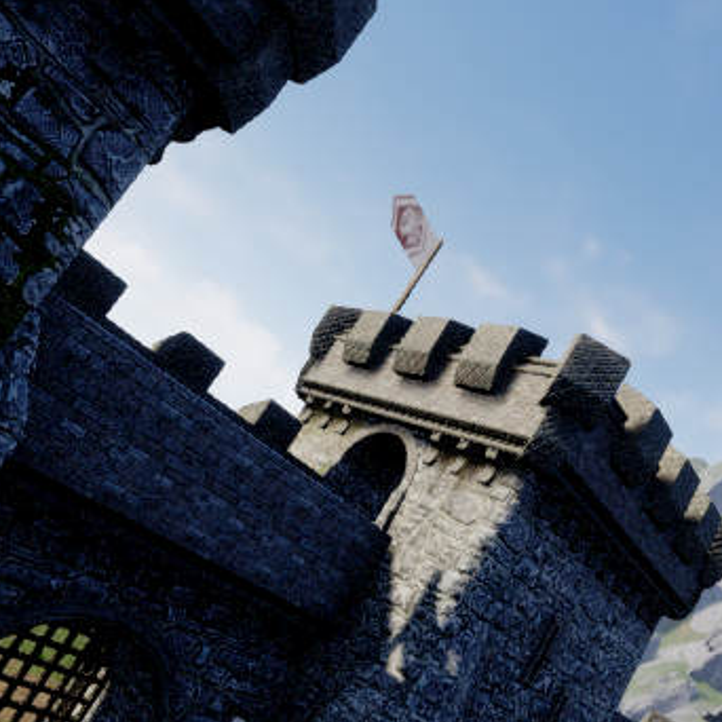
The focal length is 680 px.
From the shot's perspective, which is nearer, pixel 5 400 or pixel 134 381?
pixel 5 400

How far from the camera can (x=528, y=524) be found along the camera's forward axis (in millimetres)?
15270

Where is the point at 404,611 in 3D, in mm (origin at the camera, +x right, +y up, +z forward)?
(1031, -5860, 14920)

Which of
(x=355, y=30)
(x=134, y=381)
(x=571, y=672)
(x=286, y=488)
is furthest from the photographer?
(x=571, y=672)

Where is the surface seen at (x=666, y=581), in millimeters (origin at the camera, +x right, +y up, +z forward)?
(9232, -6679, 18813)

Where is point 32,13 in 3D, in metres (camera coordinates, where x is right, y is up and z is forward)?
(-3.59, 3.74, 8.67)

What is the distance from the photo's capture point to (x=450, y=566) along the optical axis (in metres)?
14.9

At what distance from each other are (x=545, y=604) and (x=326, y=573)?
5.71 meters

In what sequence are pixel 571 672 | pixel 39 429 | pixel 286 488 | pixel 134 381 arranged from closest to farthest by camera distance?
pixel 39 429
pixel 134 381
pixel 286 488
pixel 571 672

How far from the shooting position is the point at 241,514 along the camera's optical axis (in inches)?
550

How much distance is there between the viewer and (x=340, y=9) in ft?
33.3

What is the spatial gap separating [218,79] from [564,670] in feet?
52.6

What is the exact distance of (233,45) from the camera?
31.3ft

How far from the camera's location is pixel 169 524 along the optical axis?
13.1 metres

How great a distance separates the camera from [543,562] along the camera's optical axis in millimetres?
15840

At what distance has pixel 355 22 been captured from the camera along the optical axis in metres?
10.8

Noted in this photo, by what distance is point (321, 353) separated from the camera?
22.9m

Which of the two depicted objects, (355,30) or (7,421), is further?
(355,30)

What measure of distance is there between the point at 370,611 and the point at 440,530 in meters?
2.56

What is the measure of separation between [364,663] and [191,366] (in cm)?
847

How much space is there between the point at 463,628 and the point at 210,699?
591 cm

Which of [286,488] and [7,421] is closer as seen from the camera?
[7,421]

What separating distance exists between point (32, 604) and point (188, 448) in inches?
152
